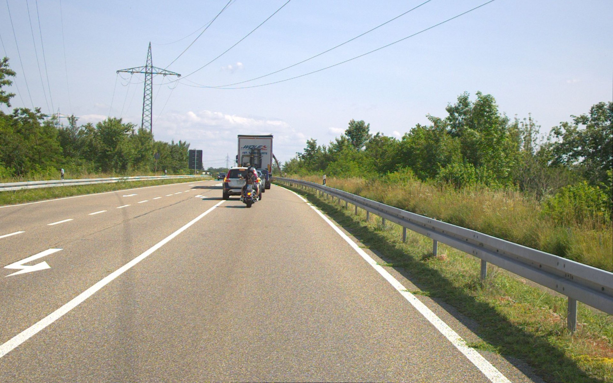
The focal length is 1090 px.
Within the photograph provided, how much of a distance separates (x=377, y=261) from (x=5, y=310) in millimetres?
7849

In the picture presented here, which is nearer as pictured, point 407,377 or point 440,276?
point 407,377

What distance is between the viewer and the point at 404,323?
10.7 meters

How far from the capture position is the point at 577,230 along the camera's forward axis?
21.3m

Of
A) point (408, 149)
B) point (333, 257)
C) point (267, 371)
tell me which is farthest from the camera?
point (408, 149)

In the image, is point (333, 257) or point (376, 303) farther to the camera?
point (333, 257)

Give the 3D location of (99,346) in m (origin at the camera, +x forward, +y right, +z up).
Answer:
(9.15, -1.72, -1.32)

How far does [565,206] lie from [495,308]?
1448 cm

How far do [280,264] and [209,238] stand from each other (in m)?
5.80

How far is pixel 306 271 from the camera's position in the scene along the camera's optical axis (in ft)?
52.6

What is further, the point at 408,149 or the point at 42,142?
the point at 42,142

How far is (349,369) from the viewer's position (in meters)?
8.32

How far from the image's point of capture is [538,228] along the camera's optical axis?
80.1 feet

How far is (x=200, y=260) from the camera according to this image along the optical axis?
17.8 m

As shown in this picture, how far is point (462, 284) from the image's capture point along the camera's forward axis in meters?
13.7

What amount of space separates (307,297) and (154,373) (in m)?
4.90

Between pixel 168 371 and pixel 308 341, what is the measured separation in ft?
5.81

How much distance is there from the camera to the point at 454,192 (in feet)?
135

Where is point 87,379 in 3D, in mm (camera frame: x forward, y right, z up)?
(7765, -1542, -1355)

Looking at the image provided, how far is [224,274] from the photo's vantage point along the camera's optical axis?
15442 mm

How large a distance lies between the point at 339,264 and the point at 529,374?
9.24 metres

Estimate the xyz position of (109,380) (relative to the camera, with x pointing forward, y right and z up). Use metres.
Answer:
(7.82, -1.39, -1.37)

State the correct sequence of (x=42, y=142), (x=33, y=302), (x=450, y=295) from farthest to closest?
1. (x=42, y=142)
2. (x=450, y=295)
3. (x=33, y=302)
